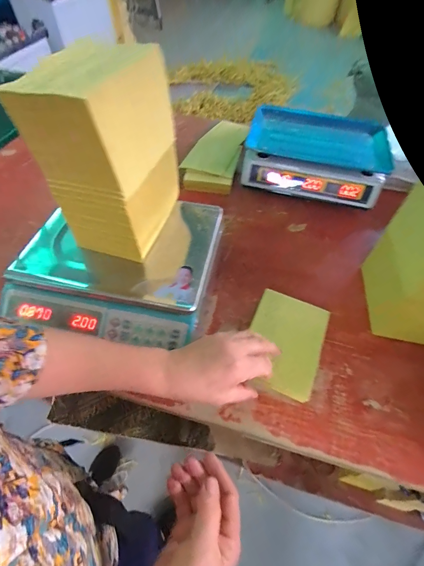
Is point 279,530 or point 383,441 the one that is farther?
point 279,530

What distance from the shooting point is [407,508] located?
710 mm

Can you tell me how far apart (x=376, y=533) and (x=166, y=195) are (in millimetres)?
1298

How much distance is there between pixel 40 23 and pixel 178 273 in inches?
80.72

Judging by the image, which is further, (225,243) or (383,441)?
(225,243)

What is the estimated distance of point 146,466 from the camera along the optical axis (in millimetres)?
1134

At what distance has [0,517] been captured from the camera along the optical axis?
0.176m

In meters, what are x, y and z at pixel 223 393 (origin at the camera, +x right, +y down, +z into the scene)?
(0.013, 0.125, 0.319)

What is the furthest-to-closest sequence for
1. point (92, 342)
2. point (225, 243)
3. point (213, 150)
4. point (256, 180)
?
point (213, 150) → point (256, 180) → point (225, 243) → point (92, 342)

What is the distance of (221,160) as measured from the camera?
0.780 meters

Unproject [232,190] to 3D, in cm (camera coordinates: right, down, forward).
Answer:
(5.0, -22.8, 69.5)

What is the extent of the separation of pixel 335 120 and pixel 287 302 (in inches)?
20.74

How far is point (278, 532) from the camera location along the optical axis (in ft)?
3.228

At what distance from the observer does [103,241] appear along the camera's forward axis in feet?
1.374

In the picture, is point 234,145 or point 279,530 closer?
point 234,145

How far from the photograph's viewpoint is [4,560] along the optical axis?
0.533ft

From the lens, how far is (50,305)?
421mm

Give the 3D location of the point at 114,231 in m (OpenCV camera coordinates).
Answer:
(-0.139, -0.073, 0.398)

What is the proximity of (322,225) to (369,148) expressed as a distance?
0.705ft

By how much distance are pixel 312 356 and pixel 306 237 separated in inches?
11.21

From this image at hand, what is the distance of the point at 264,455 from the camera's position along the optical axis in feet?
2.610

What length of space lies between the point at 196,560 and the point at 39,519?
144 millimetres

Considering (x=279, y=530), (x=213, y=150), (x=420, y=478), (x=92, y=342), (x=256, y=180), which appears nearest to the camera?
(x=92, y=342)
